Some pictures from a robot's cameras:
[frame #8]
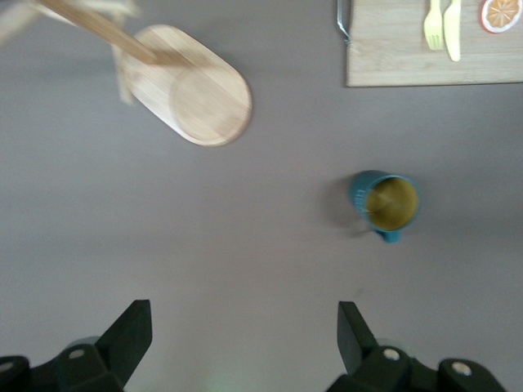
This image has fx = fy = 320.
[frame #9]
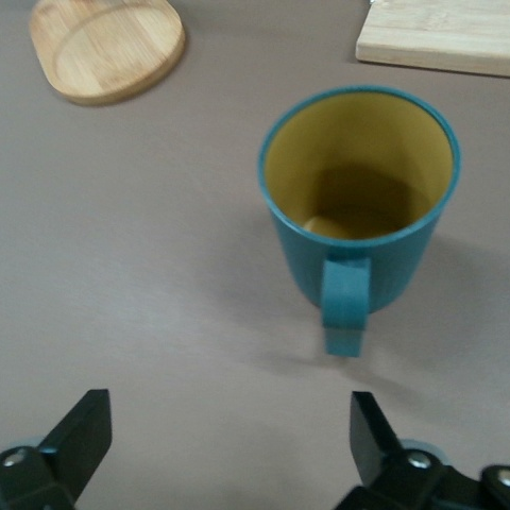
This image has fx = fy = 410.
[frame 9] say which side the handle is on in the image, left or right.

right

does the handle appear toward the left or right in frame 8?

left

